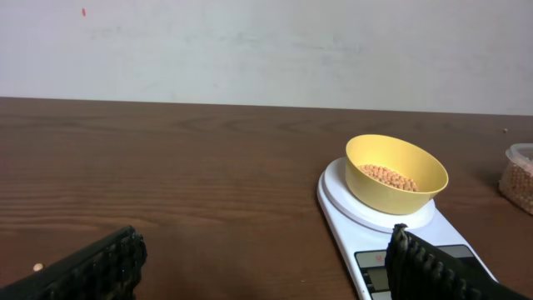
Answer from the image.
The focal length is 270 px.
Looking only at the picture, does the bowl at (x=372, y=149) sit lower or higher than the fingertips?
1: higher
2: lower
1: higher
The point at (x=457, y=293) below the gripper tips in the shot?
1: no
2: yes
2: yes
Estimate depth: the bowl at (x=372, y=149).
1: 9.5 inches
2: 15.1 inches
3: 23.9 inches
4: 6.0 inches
2: 15.1 inches
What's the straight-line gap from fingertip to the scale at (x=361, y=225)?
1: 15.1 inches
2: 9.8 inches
2: 9.8 inches
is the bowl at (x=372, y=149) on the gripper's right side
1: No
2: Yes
2: Yes
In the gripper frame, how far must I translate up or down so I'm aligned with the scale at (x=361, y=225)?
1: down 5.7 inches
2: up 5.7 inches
1: down 5.7 inches
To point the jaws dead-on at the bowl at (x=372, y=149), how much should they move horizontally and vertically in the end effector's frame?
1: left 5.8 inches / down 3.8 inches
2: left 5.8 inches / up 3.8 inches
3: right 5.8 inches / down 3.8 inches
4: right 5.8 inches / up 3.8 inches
3: right 5.8 inches / down 3.8 inches
